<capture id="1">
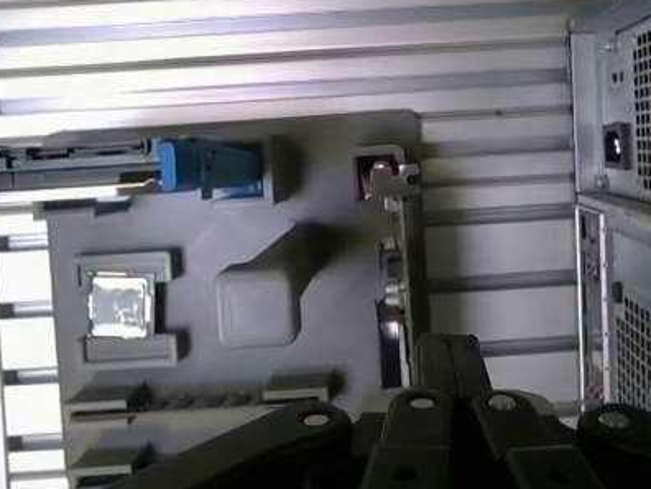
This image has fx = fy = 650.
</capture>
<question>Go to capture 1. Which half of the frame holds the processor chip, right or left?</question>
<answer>left</answer>
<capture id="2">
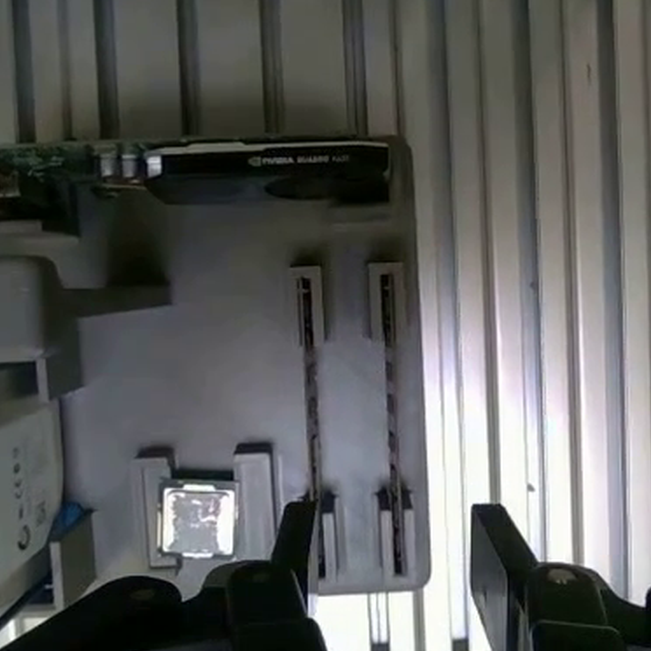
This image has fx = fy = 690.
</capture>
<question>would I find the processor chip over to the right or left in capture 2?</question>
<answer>left</answer>
